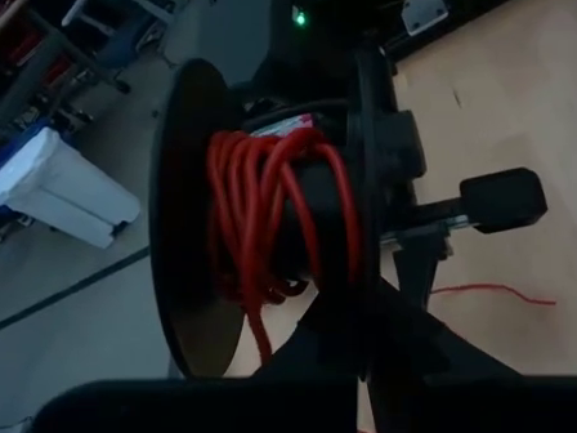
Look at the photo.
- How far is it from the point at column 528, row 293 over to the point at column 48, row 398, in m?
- 2.393 m
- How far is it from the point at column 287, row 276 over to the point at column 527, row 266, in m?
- 0.259 m
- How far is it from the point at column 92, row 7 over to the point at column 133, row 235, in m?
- 1.607 m
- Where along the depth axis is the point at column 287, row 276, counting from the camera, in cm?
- 10.7 cm
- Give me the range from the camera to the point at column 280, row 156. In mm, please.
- 100 mm
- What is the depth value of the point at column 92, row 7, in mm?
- 2887 mm
